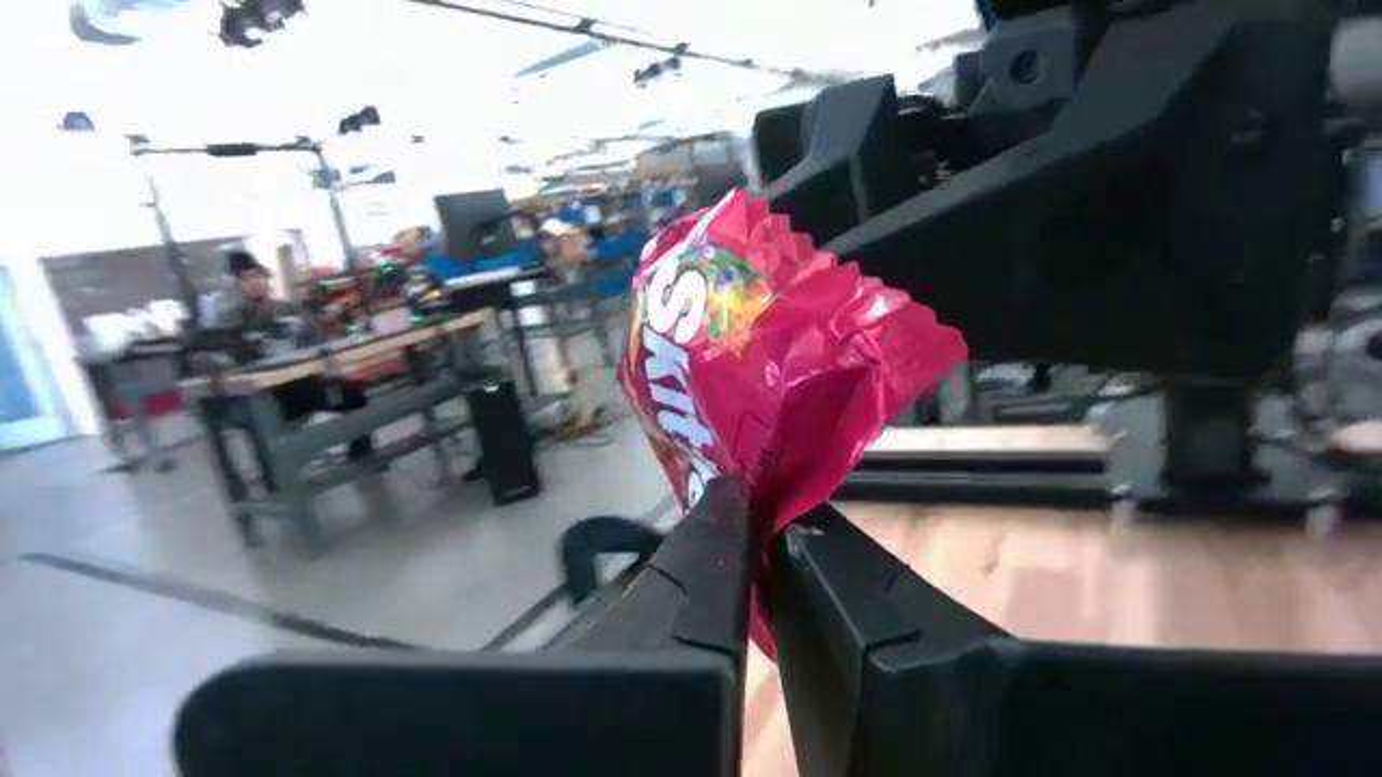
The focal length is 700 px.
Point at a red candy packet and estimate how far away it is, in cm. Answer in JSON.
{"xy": [784, 352], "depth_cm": 9.7}
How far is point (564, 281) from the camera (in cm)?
558.0
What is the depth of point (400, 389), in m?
3.73
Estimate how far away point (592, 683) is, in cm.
3.4
